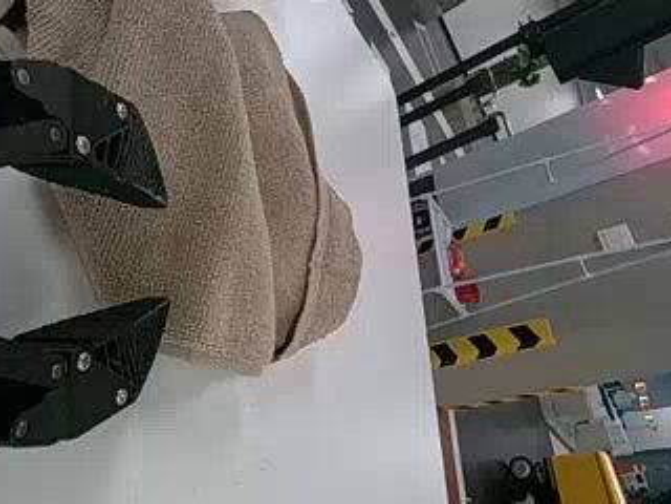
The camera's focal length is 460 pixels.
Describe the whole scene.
A black two-fingered gripper reaches in from the left over a brown, folded towel on a white table. Beyond the table, the room appears turned sideways, with yellow and black striped markings, white rails, a red item and a yellow object in the lower right corner.

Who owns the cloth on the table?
The photo doesn't show who owns the cloth, so I can't tell.

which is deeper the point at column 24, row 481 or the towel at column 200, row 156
The towel at column 200, row 156.

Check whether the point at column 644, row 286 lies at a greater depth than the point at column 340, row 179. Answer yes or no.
Yes.

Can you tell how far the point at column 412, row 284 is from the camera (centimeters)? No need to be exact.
About 59 cm.

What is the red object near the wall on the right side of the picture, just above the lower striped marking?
It looks like a fire extinguisher.

